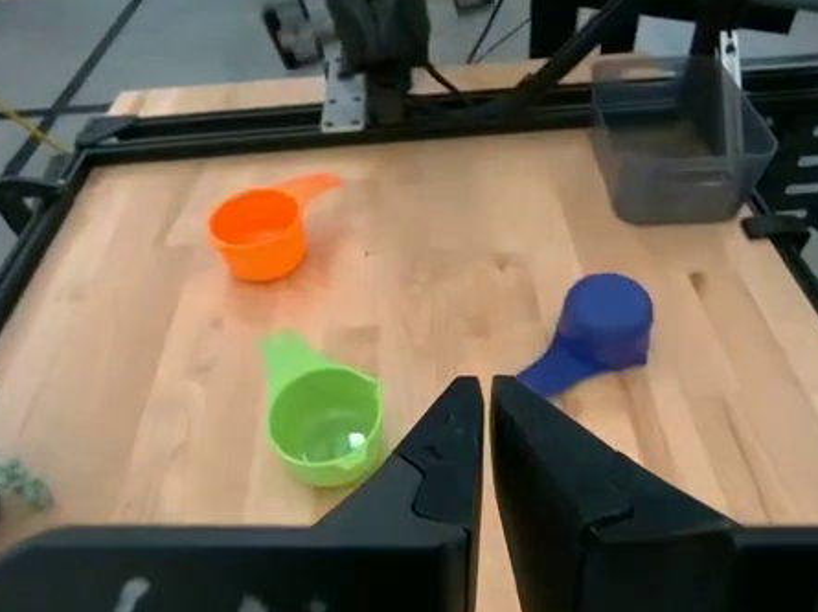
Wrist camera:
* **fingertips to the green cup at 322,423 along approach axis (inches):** 11.8
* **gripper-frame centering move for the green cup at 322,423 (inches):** 3.8 to the left and 7.3 down
